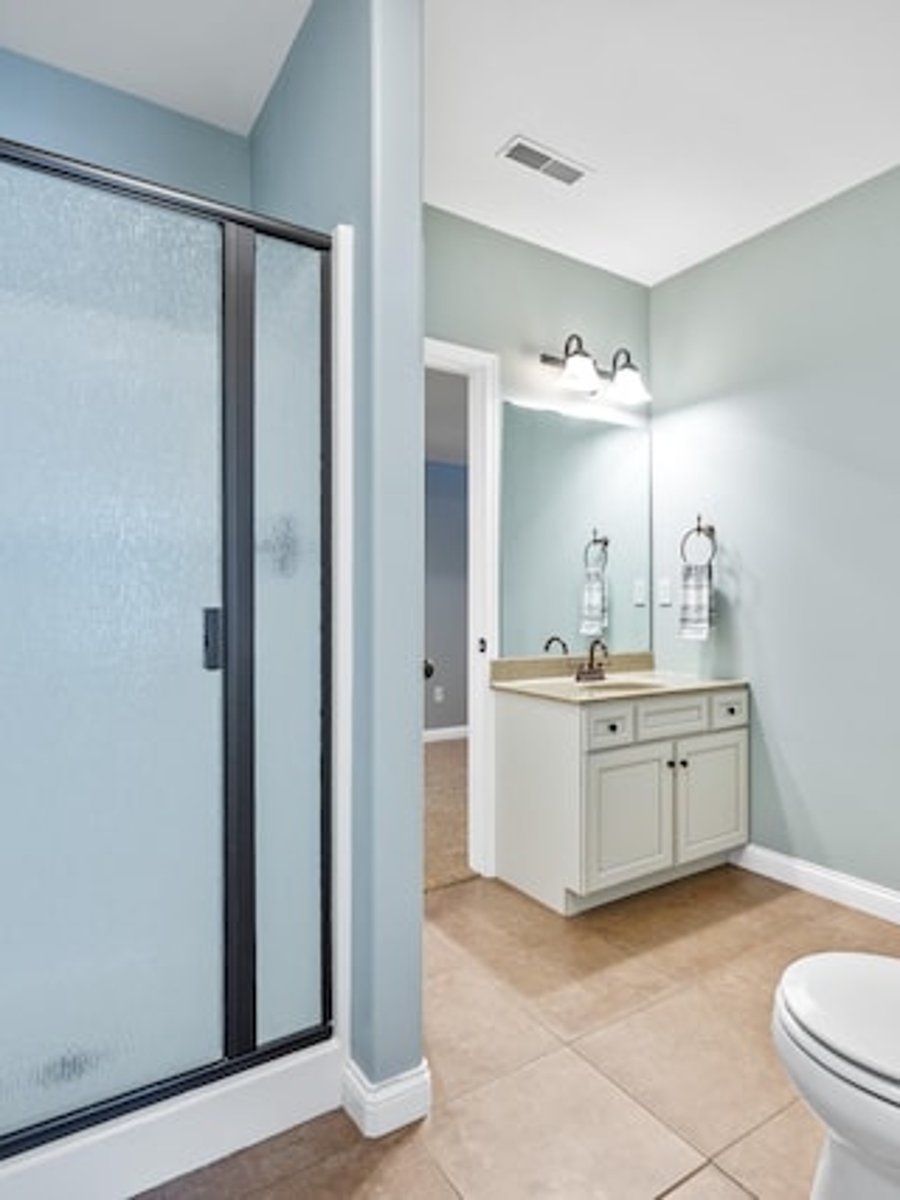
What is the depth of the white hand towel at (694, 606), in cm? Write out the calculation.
Edges: (698, 563), (694, 640)
Actual span ≈ 33.7 cm
Span in pixels = √((698 - 694)² + (640 - 563)²) = 77 px
Focal length ≈ 720 px
Distance = focal length · actual span / span in pixels = 720 · 33.7 / 77 = 315.1 cm
